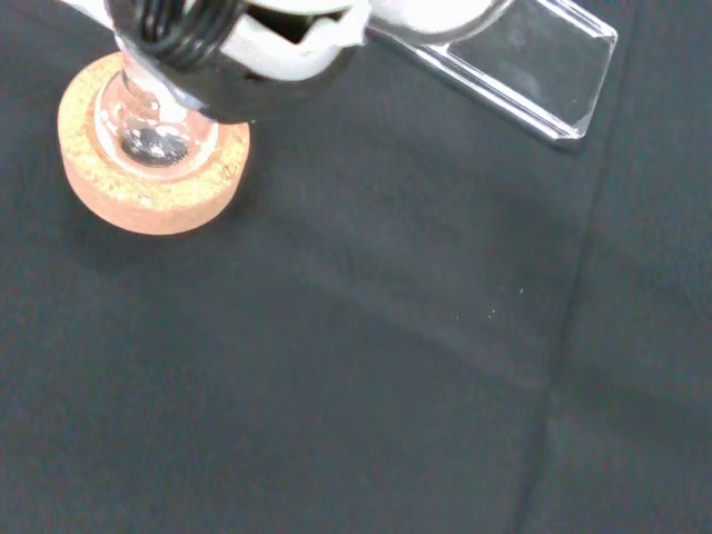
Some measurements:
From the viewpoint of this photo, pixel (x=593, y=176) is 40.2 centimeters away.
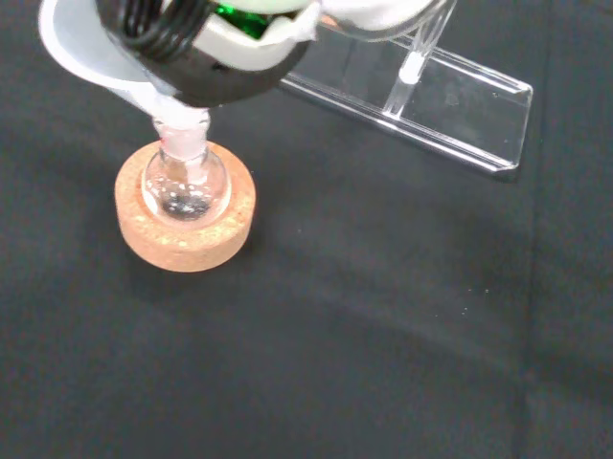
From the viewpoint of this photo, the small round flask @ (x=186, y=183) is 31.6 centimeters away.
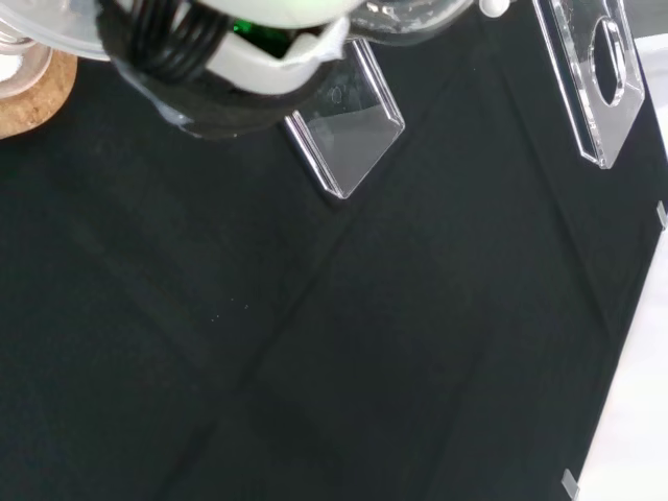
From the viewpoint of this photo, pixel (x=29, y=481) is 30.0 centimeters away.
